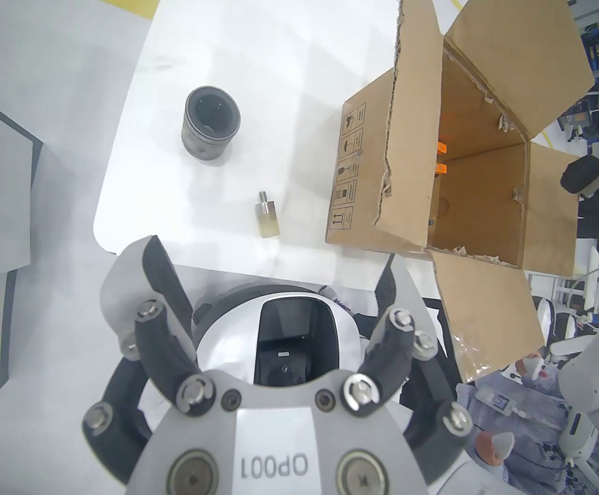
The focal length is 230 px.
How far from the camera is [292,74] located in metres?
0.321

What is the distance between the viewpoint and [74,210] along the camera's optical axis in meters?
0.670

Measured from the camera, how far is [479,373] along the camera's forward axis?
0.182 m

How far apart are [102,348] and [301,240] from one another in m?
0.834

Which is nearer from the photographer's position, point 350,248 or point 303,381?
point 350,248

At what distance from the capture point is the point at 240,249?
11.78 inches

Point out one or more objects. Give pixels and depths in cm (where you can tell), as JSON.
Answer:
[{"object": "small vial", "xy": [266, 217], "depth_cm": 29.5}, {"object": "table", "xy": [281, 70], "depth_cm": 31.2}, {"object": "black ring-shaped sleeve", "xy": [210, 123]}]

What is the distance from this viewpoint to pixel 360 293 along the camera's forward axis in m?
1.212

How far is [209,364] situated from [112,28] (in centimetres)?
111.4

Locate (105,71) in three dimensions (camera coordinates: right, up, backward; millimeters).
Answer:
(-583, 561, -674)

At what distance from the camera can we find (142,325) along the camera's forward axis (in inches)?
2.94

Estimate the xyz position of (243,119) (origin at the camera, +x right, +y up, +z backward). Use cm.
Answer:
(-5.4, 16.3, -29.2)

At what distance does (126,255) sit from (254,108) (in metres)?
0.277

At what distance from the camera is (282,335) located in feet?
2.526

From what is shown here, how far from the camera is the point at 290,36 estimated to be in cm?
31.6

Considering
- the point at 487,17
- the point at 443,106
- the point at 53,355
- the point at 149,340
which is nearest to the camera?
the point at 149,340

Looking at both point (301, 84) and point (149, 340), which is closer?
point (149, 340)

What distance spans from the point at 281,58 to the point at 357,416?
403 mm
